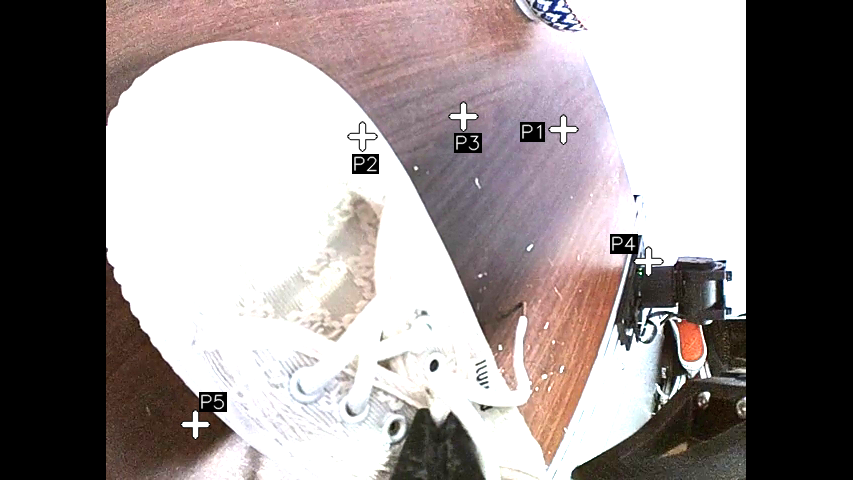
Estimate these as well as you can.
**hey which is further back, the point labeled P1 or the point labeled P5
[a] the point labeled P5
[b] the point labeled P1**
[b]

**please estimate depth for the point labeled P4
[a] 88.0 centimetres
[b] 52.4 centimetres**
[b]

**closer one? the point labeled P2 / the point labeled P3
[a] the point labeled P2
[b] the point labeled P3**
[a]

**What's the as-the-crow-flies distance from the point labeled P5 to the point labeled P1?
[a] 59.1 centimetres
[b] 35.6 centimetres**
[b]

